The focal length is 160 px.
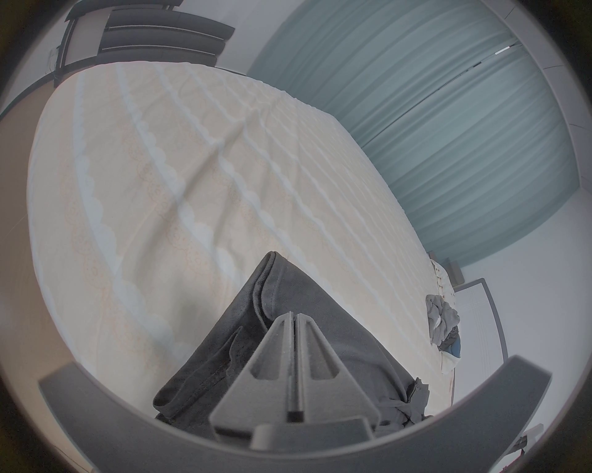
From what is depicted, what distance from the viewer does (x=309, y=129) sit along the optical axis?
1.456 ft

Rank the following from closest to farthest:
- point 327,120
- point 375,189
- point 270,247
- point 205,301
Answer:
point 205,301, point 270,247, point 375,189, point 327,120

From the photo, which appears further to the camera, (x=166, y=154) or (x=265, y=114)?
(x=265, y=114)

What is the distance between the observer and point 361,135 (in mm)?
1216

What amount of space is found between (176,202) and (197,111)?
0.561ft

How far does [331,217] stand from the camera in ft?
0.934

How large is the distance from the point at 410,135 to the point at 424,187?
47.5 centimetres

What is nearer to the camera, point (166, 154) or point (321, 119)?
point (166, 154)

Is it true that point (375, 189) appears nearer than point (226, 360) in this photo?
No

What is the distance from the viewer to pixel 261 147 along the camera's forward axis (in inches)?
9.23

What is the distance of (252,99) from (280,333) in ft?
1.485

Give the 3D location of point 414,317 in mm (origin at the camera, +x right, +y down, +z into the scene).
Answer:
(357, 242, 380)

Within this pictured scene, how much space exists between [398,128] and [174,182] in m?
1.601

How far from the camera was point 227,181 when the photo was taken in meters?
0.169

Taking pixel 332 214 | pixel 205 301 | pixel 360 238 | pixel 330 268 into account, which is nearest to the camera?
pixel 205 301

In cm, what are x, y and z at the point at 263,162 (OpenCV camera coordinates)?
(-4.8, -11.1, 22.2)

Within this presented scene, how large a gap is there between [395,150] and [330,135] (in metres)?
0.948

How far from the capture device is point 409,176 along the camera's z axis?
1.191 meters

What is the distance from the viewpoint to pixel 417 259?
719 mm

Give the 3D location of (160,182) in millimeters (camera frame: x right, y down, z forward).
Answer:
(-124, -50, 114)

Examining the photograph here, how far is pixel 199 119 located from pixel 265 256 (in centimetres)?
21.4

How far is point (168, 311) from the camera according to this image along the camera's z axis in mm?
89

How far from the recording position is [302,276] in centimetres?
16.7
